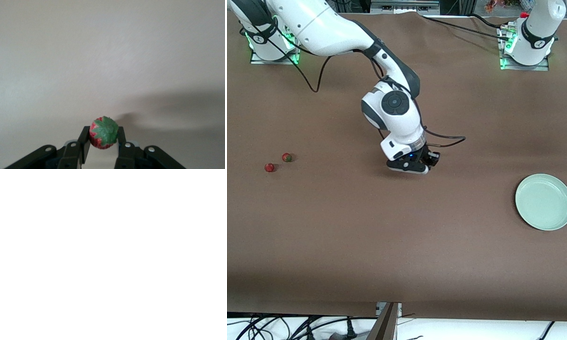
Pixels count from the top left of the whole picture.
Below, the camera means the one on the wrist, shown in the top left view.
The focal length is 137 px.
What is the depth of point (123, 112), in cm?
20.5
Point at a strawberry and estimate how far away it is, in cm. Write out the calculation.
Location: (103, 133)
Edges: (100, 149), (106, 116)
Size in pixels = √((106 - 100)² + (149 - 116)²) = 34 px
Physical size ≈ 3.4 cm
Depth = focal length × physical size / size in pixels = 137 × 3.4 / 34 = 13.7 cm
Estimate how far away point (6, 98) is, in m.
0.27
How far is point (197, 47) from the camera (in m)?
0.17
